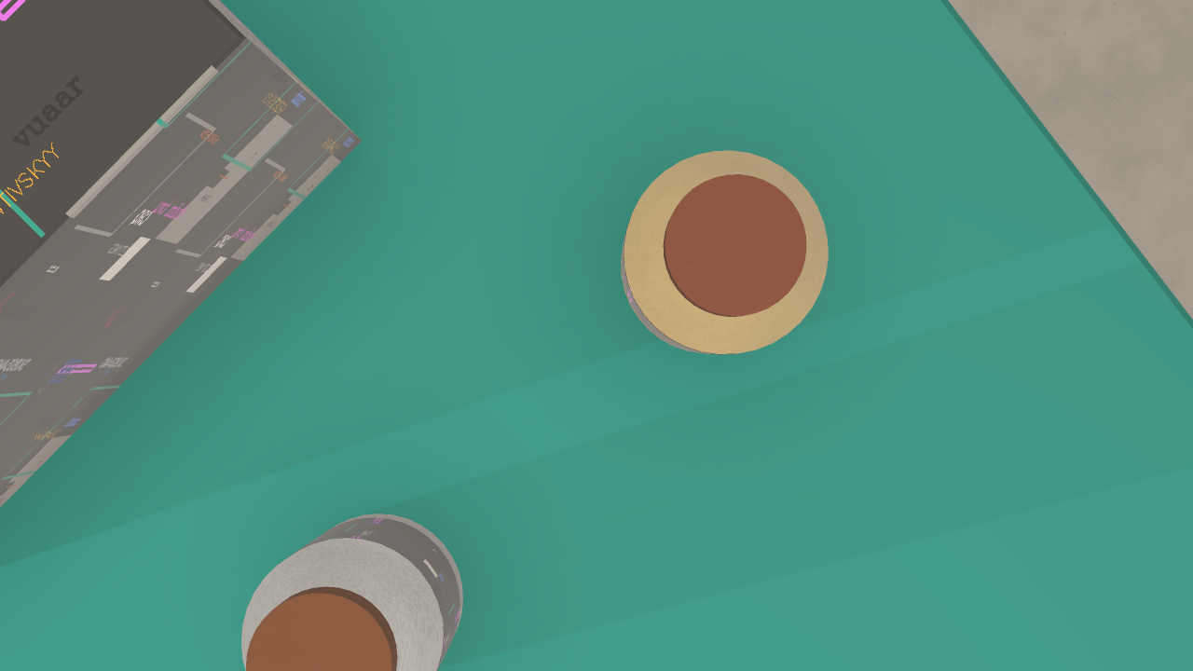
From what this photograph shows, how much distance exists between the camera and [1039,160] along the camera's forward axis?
0.610m

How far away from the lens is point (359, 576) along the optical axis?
0.503 metres

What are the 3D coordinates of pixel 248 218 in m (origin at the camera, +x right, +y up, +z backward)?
(-0.084, 0.028, -0.562)

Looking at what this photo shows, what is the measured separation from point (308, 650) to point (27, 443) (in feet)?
0.398

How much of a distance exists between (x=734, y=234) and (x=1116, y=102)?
1029 millimetres

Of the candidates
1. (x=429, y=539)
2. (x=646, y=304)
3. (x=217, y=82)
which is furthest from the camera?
(x=429, y=539)

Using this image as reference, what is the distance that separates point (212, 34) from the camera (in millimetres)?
408

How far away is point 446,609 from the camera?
547 mm

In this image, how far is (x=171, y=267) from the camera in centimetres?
53.1

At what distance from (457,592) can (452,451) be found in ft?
0.135

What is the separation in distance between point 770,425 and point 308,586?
0.516ft

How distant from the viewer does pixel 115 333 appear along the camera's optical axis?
53.9 cm

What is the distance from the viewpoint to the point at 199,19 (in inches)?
16.05

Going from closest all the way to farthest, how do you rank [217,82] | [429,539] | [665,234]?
[217,82], [665,234], [429,539]

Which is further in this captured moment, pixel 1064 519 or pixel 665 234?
pixel 1064 519

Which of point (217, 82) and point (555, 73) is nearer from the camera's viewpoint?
point (217, 82)

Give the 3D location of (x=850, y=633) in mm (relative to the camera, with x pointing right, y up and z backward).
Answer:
(66, -78, -609)

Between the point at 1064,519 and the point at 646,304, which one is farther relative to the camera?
the point at 1064,519

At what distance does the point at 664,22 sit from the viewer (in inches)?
24.02

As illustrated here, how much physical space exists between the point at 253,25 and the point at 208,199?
12.1 centimetres

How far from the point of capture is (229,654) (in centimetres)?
60.9

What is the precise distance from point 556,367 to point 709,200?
0.127 metres

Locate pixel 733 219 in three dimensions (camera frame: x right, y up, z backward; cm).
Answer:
(2.9, 2.5, -49.3)
